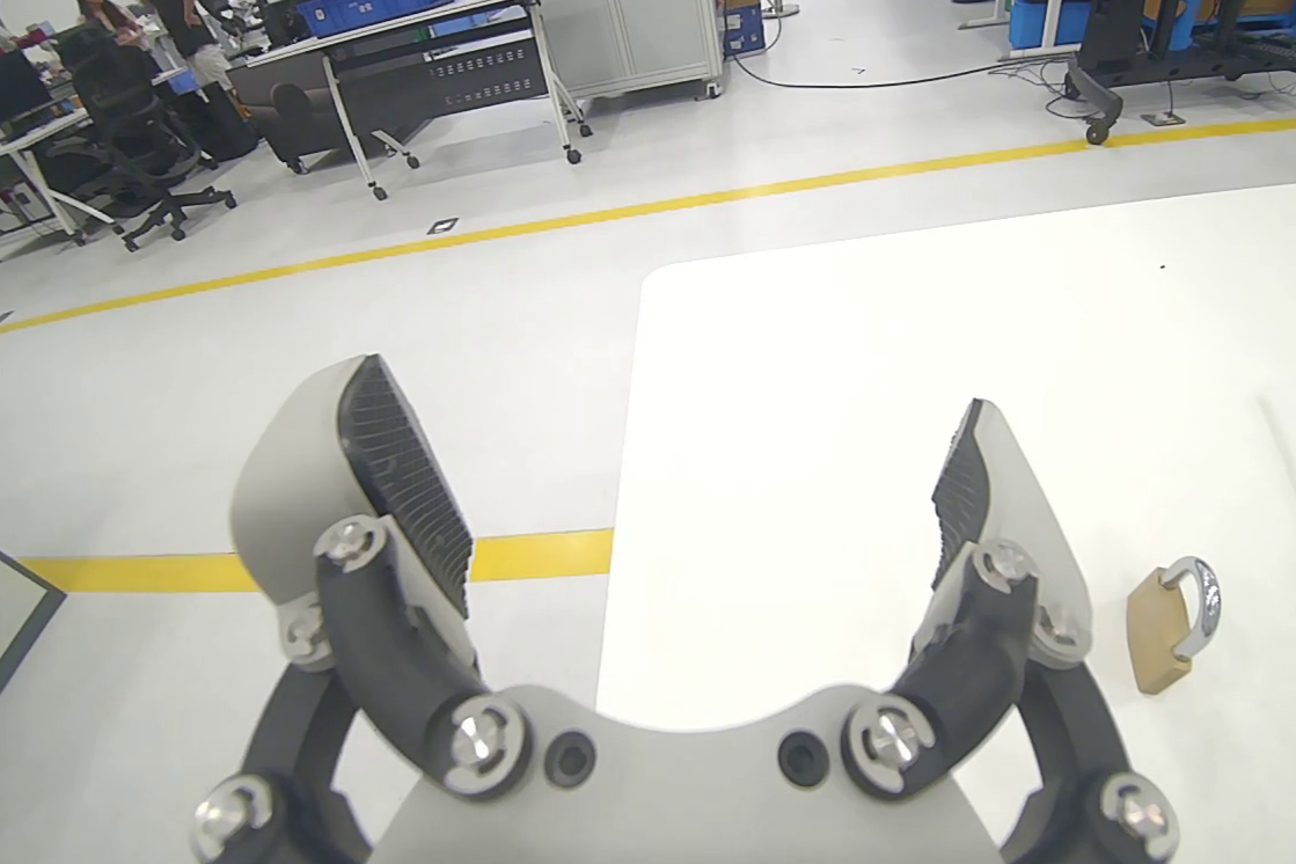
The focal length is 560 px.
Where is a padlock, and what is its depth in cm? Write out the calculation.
Pixel: (1172, 629)
Edges: (1171, 565), (1177, 679)
Size in the image = √((1177 − 1171)² + (679 − 565)²) = 114 px
True size ≈ 4.5 cm
Distance = focal length × true size ÷ size in the image = 560 × 4.5 ÷ 114 = 22.1 cm
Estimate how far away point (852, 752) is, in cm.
5.7
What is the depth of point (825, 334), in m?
0.423
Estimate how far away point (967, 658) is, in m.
0.072
